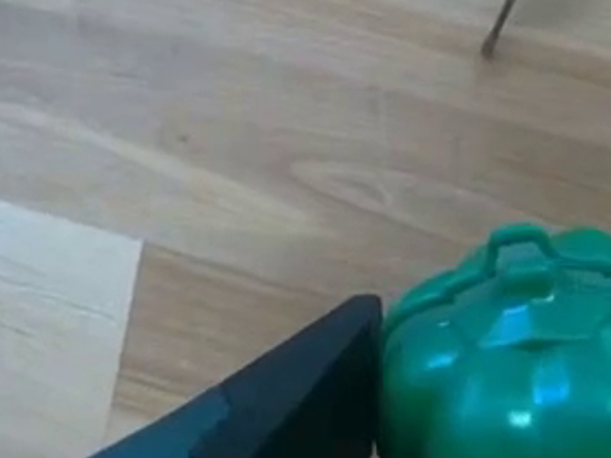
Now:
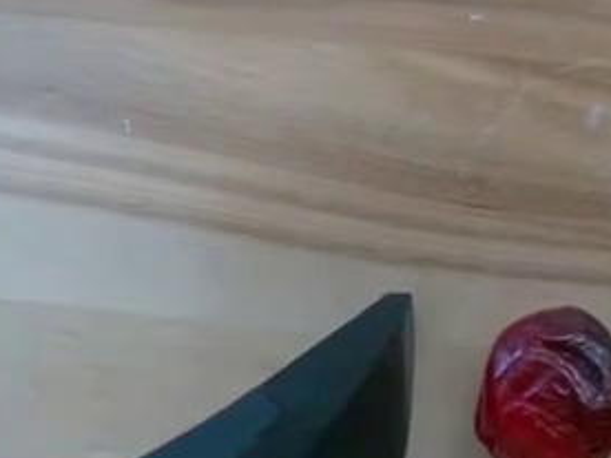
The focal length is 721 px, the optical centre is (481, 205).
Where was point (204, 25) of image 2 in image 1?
out of view
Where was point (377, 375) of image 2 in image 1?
on the gripper
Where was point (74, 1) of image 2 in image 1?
out of view
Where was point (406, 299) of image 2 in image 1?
on the gripper
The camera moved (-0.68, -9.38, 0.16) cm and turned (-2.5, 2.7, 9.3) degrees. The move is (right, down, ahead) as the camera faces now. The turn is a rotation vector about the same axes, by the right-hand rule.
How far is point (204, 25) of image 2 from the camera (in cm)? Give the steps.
Match in image 1: out of view, so can't triangulate
Depth by eye ~ 10.3 cm
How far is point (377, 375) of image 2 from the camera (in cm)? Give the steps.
Match in image 1: it moves with the camera, so can't triangulate
Depth by eye ~ 8.2 cm
